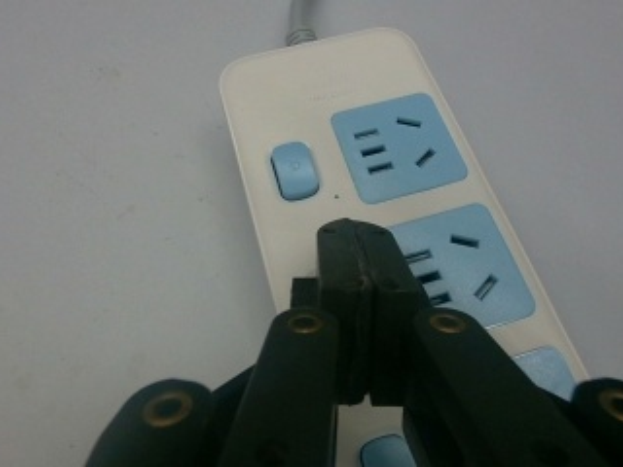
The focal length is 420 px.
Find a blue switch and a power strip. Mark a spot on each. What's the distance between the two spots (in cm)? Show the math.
Blue switch: at (296, 170), depth ~ 12.5 cm
Power strip: at (291, 100), depth ~ 13.8 cm
Gap in the image plane ~ 2.5 cm
Depth gap = 13.8 - 12.5 = 1.3 cm
Distance = sqrt(gap in the image plane**2 + depth gap**2) = sqrt(2.5**2 + 1.3**2) = 2.8 cm
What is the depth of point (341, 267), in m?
0.080
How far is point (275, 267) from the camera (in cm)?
11.6
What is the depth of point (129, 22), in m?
0.193
